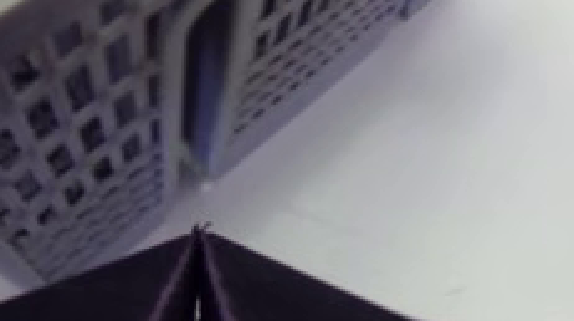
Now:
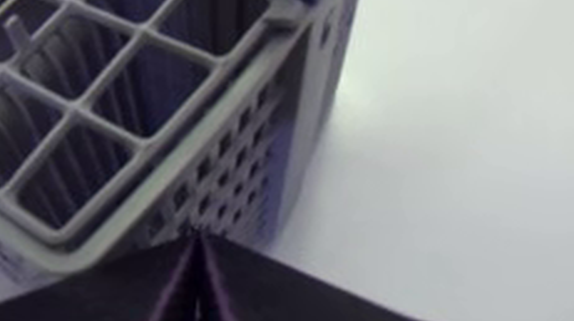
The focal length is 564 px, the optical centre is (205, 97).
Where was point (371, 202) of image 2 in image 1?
[439, 82]
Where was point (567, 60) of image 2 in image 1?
out of view
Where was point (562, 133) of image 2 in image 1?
out of view
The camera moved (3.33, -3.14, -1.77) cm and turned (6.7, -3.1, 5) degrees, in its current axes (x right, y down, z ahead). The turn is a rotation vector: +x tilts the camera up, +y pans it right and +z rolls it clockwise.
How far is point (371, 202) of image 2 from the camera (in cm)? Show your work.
Match in image 1: (439, 82)
Lens distortion: too large to triangulate
Estimated depth ≈ 20.9 cm
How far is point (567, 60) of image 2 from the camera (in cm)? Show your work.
Match in image 1: out of view, so can't triangulate
Estimated depth ≈ 24.7 cm
